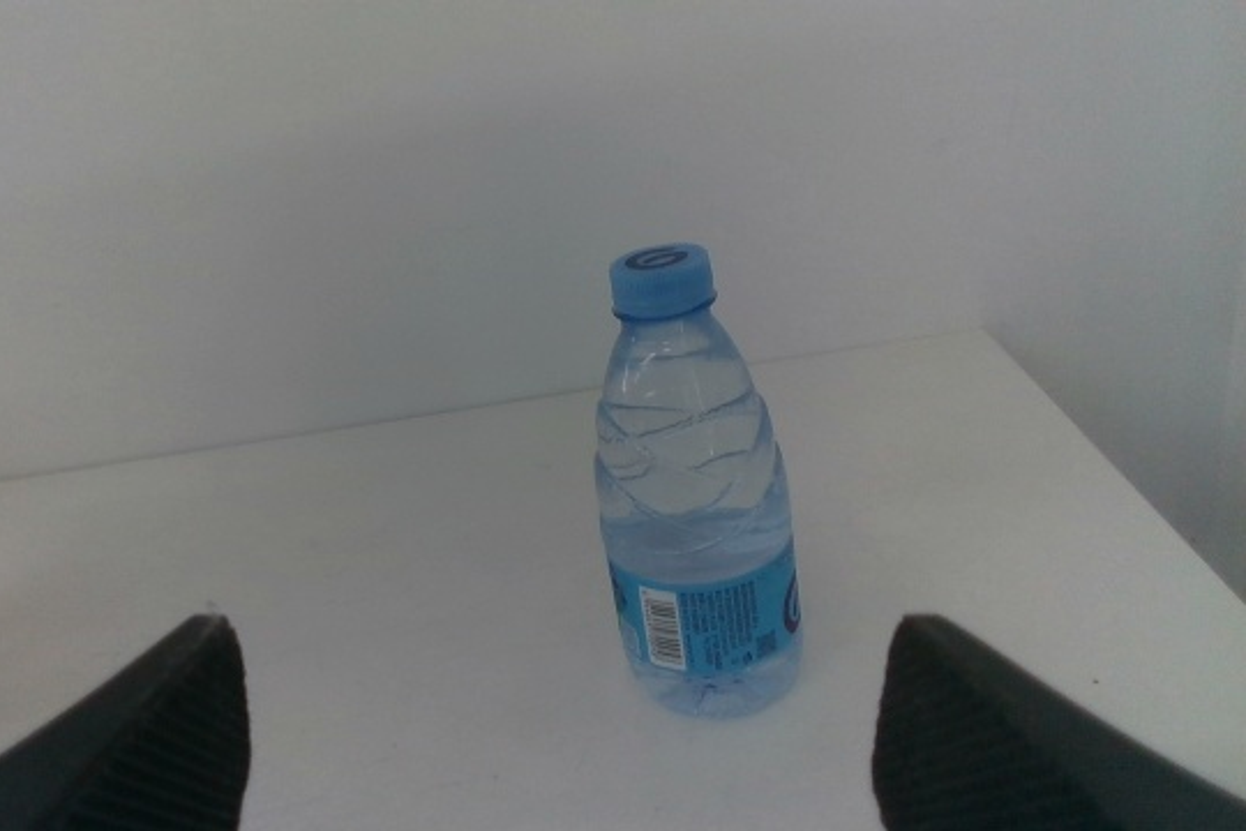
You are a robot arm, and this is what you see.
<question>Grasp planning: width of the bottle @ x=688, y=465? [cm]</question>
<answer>around 6.0 cm</answer>
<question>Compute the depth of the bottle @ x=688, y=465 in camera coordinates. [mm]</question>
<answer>around 329 mm</answer>
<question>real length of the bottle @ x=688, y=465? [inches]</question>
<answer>around 6.4 in</answer>
